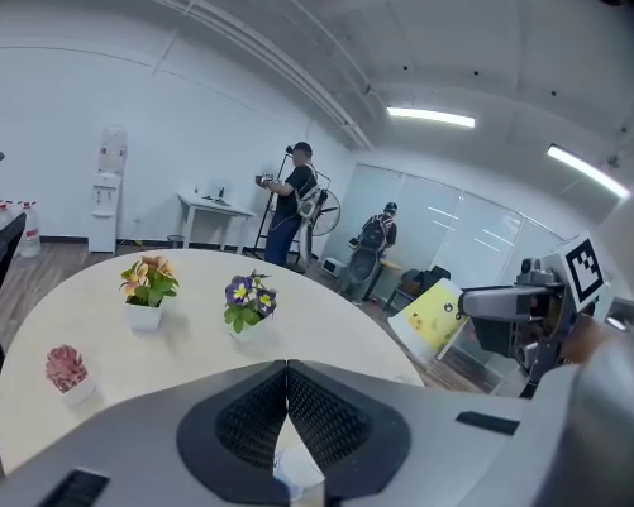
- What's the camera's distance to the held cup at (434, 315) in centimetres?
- About 19 centimeters.
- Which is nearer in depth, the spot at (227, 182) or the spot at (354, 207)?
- The spot at (227, 182).
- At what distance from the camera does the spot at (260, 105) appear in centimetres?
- About 229 centimeters.
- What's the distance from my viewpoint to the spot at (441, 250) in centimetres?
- About 303 centimeters.
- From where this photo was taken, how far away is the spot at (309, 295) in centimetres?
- About 72 centimeters.
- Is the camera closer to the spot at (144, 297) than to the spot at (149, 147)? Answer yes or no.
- Yes.
